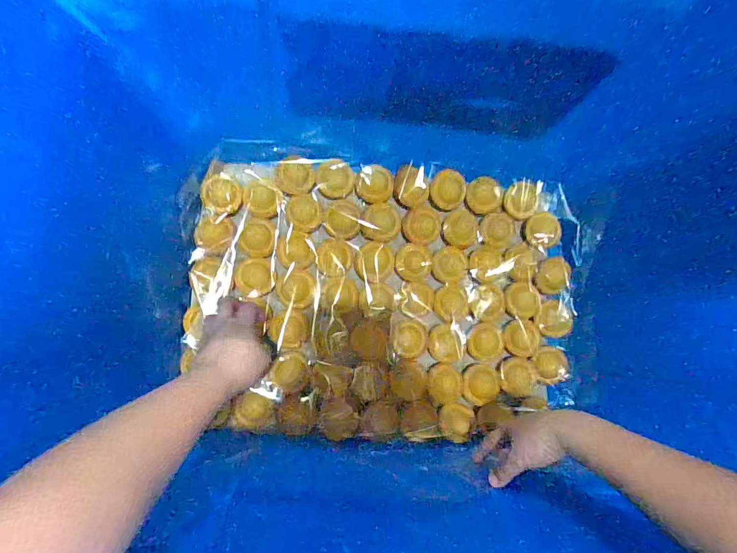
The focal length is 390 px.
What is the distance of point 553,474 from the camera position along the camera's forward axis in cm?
41.5

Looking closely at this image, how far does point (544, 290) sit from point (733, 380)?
277 millimetres

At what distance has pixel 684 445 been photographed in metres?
0.466

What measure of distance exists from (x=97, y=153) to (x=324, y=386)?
16.45 inches

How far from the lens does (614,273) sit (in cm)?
57.3

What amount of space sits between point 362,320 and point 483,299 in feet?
0.671

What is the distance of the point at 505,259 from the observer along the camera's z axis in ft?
2.145

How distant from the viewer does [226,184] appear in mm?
594

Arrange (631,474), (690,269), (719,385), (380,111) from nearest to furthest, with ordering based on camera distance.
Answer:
(631,474), (719,385), (690,269), (380,111)

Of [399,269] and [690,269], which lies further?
[399,269]

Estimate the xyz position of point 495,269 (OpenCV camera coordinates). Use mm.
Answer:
(210, -12, 644)

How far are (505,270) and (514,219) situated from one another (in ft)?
0.303

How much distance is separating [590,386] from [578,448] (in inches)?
9.00

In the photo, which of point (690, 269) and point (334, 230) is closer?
point (690, 269)

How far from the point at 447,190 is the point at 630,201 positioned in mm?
262

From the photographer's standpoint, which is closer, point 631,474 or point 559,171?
point 631,474

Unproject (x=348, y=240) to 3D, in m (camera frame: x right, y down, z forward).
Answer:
(-0.033, -0.059, 0.639)

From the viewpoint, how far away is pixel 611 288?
0.580 m

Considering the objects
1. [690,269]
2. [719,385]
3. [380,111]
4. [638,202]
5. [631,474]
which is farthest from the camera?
[380,111]

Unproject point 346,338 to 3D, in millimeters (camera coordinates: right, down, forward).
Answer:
(-35, 99, 623)

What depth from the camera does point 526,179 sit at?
2.131 ft

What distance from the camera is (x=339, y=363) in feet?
2.023

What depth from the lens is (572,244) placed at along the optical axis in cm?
64.5
